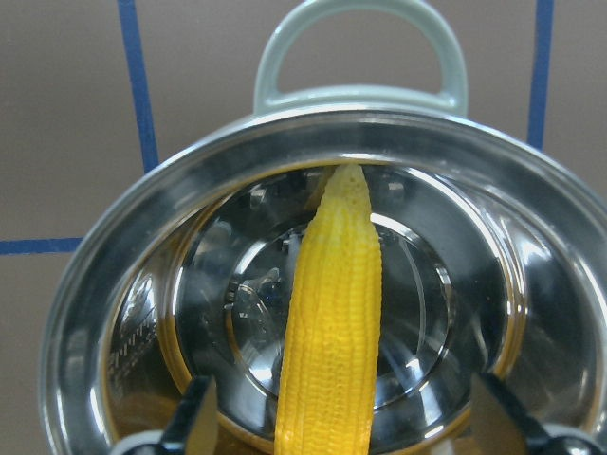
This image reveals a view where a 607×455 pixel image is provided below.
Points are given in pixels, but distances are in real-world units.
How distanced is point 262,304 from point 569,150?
0.683 ft

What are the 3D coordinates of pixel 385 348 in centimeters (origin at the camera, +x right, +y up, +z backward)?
(4.8, -7.5, -27.0)

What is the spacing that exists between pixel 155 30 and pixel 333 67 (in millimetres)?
105

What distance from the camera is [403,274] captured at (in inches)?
9.92

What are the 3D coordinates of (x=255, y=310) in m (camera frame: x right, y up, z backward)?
(-0.031, -0.049, -0.258)

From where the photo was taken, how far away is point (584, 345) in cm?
18.2

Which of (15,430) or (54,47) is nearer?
(54,47)

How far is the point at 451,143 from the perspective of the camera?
134 millimetres

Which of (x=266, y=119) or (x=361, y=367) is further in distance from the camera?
(x=361, y=367)

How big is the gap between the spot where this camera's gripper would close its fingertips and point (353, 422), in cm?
6.6

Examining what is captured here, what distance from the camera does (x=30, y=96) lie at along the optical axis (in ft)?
0.86

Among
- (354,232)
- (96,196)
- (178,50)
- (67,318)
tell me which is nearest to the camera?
(67,318)

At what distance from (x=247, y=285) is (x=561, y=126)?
8.30 inches

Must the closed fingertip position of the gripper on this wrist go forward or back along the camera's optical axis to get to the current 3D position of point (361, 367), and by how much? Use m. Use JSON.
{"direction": "forward", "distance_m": 0.046}

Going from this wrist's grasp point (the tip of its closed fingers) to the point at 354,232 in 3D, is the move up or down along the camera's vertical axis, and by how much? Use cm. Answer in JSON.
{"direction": "up", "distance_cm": 5.6}

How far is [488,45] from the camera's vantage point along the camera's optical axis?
252 millimetres

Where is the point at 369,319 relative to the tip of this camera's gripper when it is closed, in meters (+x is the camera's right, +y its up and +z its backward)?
(0.017, 0.015, -0.043)

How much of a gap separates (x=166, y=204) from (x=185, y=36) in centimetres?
15.2

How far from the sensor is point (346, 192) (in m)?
0.20

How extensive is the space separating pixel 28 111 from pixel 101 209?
2.84 inches

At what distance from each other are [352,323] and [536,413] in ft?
0.34

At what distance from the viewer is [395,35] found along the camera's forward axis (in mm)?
252

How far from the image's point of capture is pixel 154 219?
148 mm

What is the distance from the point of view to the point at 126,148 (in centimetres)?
27.1

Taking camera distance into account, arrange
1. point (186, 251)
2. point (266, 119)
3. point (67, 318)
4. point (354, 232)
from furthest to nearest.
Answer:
point (186, 251) → point (354, 232) → point (67, 318) → point (266, 119)

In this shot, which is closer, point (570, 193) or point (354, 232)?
point (570, 193)

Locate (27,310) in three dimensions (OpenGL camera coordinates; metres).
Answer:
(-0.193, -0.058, -0.301)
